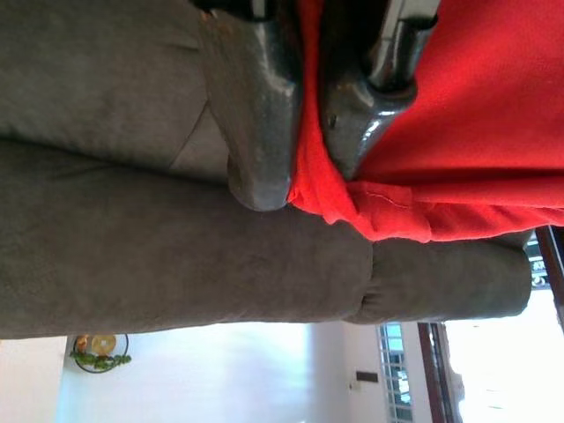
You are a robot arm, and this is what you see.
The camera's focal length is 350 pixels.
In camera coordinates, the pillow near <441, 132> has a depth of 3.7 in.
In camera coordinates, point <74, 321> has a depth of 16.3 in.
Measured point to point, the pillow near <441, 132> and point <74, 321> are 18.2 in apart.
The depth of point <261, 313> is 22.3 in.
